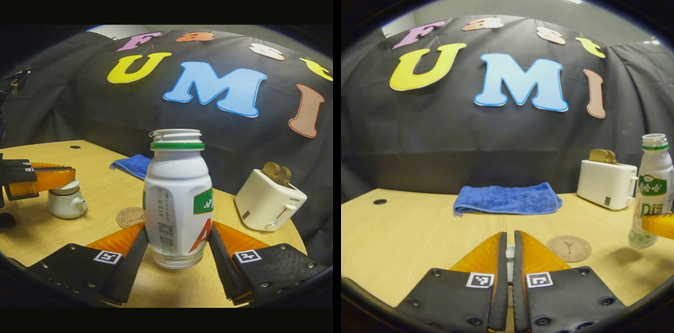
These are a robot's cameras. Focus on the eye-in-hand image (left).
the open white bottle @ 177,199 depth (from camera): 9.8 cm
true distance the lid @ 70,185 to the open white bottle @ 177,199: 18.1 cm
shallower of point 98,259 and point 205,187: Point 98,259
